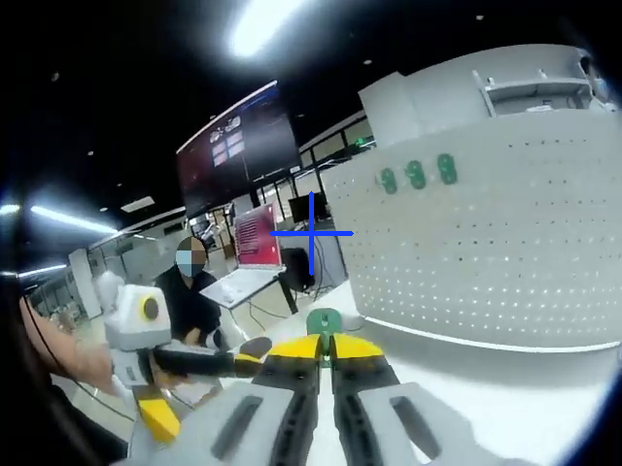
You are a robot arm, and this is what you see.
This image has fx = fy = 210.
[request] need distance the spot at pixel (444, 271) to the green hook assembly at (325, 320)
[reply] About 10.1 in
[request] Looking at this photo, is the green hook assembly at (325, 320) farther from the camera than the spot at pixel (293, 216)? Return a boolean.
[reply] False
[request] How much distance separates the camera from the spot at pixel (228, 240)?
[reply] About 167.3 in
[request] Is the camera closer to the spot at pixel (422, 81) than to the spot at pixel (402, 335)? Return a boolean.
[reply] False
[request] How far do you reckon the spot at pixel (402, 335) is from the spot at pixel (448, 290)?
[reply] About 6.2 in
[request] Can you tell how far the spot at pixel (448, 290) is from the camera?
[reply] About 11.6 in
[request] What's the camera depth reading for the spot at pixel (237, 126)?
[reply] About 24.3 in
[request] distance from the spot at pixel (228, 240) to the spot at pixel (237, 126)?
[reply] About 160.6 in
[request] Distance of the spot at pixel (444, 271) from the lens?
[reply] About 11.5 in
